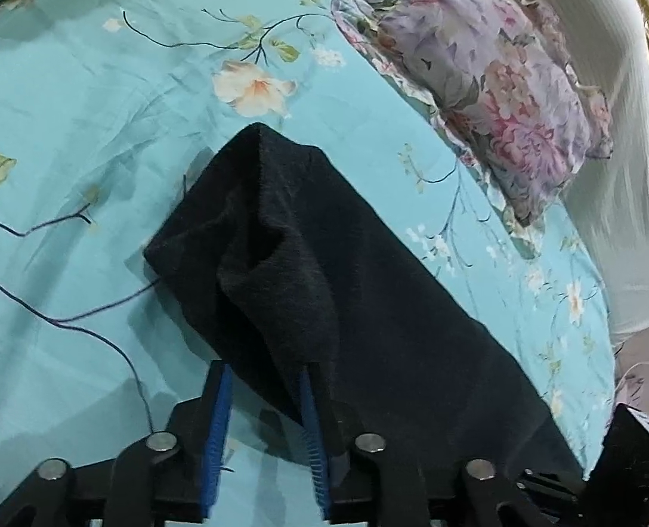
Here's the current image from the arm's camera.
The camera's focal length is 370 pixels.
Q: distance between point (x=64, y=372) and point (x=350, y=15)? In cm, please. roughly 43.4 centimetres
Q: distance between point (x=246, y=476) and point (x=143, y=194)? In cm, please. roughly 15.0 centimetres
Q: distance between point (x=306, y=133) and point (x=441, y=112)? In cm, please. roughly 25.4 centimetres
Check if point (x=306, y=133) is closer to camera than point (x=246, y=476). no
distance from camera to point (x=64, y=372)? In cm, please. roughly 11.6 centimetres
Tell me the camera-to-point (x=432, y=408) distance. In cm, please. roughly 24.3 centimetres
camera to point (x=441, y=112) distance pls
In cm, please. roughly 42.8 centimetres
